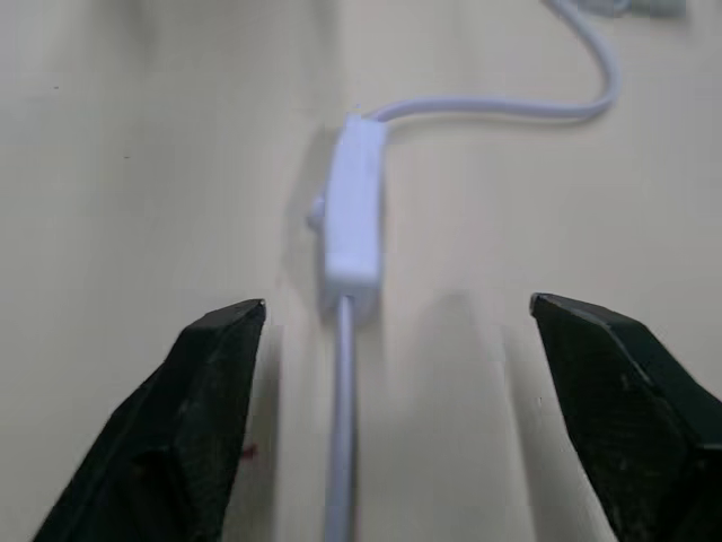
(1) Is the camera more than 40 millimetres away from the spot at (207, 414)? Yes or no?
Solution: Yes
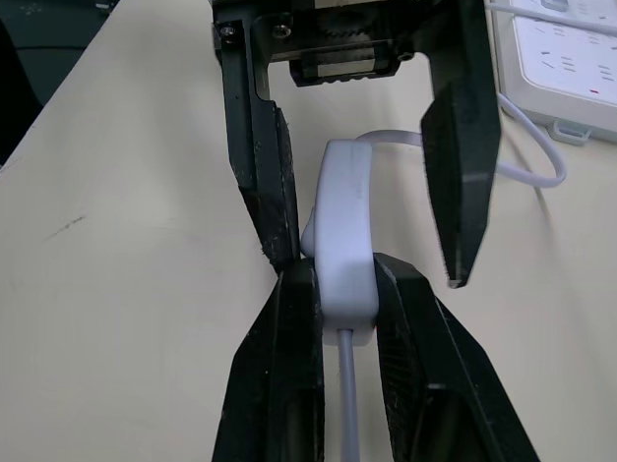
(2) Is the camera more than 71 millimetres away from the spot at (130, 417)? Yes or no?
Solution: Yes
